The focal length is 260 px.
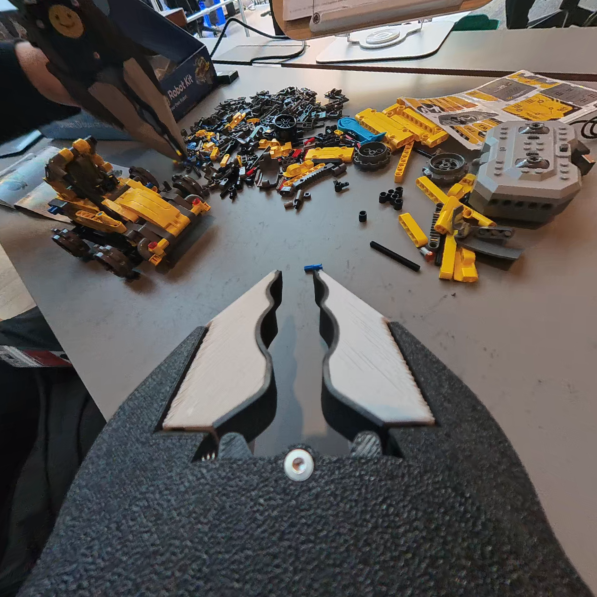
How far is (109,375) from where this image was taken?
0.680ft

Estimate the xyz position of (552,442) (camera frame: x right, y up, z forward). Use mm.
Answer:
(131, -74, 131)

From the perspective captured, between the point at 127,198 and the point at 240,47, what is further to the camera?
the point at 240,47

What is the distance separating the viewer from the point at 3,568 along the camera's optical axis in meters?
0.22

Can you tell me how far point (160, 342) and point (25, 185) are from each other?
434 millimetres

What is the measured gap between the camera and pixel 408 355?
3.24 inches

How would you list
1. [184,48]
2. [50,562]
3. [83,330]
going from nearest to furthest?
[50,562]
[83,330]
[184,48]

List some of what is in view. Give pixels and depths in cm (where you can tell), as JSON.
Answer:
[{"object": "dark blue box", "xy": [189, 81], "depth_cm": 48.3}, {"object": "tiny blue pin", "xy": [313, 267]}, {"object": "big grey block", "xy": [529, 171], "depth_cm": 18.9}, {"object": "black rod", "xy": [394, 256], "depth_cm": 21.2}, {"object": "printed sheet", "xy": [513, 101], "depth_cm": 30.9}]

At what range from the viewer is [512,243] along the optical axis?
0.664 feet

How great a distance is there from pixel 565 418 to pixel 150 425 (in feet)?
0.64

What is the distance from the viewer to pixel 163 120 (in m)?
0.31

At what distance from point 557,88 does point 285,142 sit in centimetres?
32.8

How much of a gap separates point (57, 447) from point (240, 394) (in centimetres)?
34.8

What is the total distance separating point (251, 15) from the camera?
156.75 inches

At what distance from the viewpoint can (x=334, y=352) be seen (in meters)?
0.08

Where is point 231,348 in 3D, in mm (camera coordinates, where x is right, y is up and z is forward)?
(-22, -17, 85)

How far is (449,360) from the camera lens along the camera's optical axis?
6.43 inches

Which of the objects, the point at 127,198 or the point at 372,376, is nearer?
the point at 372,376
